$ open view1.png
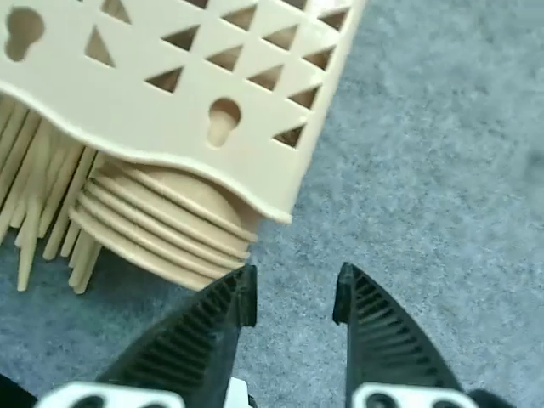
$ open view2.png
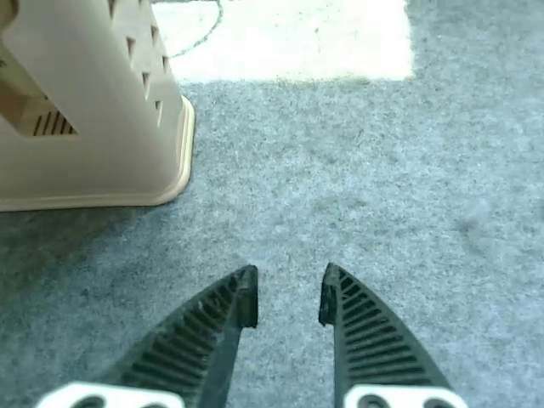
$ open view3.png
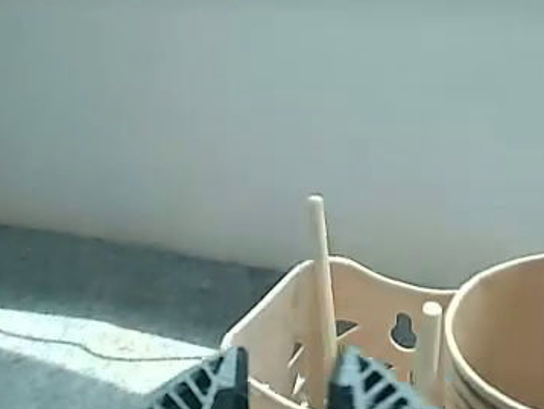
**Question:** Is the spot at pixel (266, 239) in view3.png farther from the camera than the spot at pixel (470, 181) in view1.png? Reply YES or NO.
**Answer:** YES

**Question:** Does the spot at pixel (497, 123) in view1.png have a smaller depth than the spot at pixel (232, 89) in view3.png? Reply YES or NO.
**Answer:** YES

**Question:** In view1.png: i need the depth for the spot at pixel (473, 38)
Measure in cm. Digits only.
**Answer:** 22.0

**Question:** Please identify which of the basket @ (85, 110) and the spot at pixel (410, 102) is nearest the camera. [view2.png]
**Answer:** basket @ (85, 110)

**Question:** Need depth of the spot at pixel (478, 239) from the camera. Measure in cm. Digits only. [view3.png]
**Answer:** 47.5

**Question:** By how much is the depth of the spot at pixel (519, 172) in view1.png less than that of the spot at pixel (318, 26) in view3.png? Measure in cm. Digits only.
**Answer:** 21.9

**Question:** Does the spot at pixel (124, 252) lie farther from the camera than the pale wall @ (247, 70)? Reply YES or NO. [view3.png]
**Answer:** YES

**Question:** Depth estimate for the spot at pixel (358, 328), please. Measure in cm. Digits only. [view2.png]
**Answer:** 9.6

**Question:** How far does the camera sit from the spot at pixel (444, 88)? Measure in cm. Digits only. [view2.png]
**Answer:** 23.0

